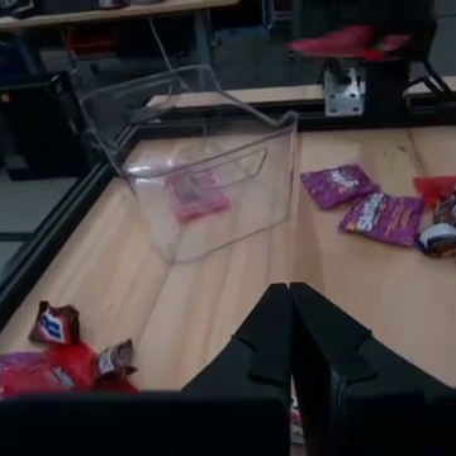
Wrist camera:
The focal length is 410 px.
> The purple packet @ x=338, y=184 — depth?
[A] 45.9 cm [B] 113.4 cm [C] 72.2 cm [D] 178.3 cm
[A]
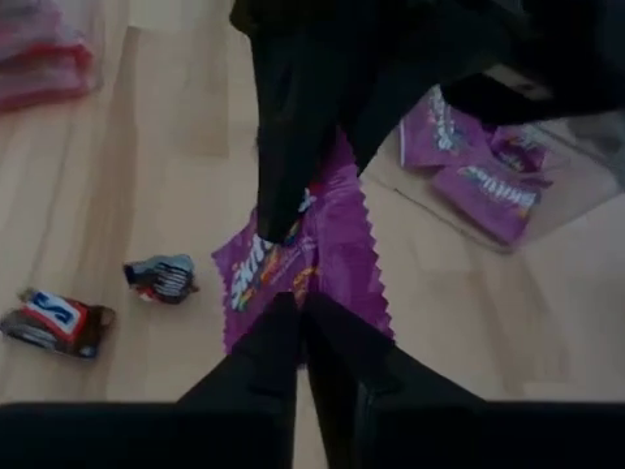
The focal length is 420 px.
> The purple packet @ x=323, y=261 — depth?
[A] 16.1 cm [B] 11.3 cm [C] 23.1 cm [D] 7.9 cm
[B]
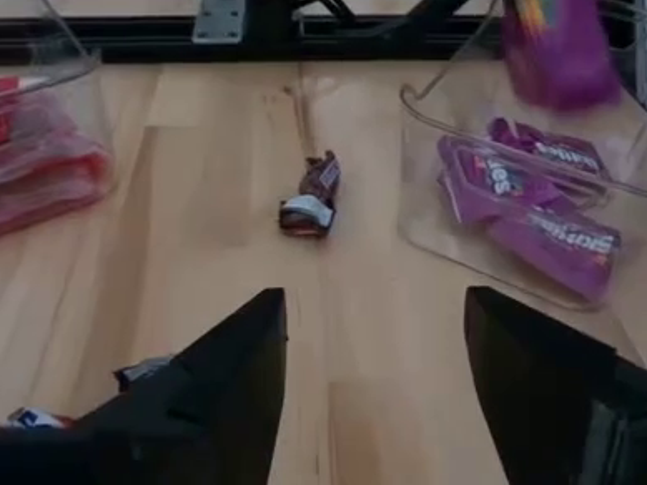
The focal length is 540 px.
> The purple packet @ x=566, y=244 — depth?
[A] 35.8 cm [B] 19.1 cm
[A]
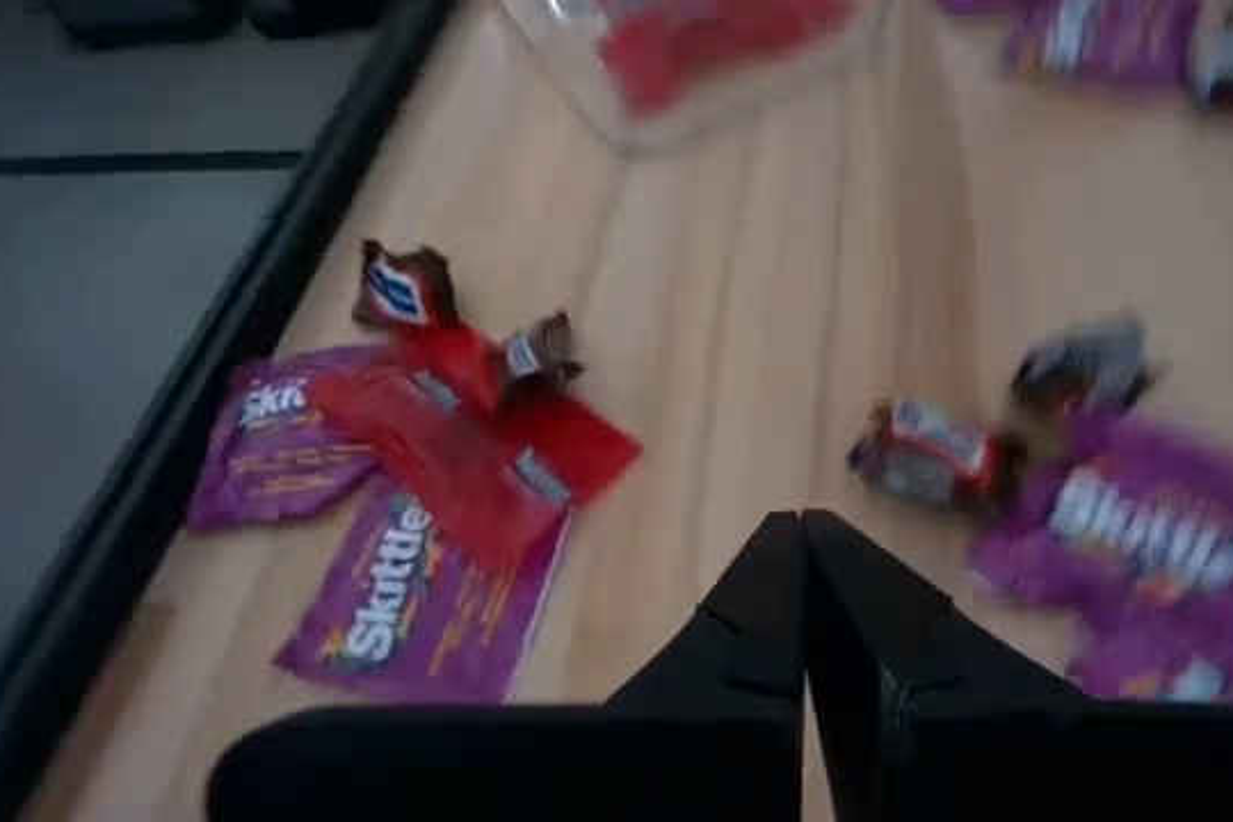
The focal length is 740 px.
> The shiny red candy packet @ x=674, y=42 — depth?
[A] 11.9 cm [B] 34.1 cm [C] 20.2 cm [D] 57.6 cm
[B]
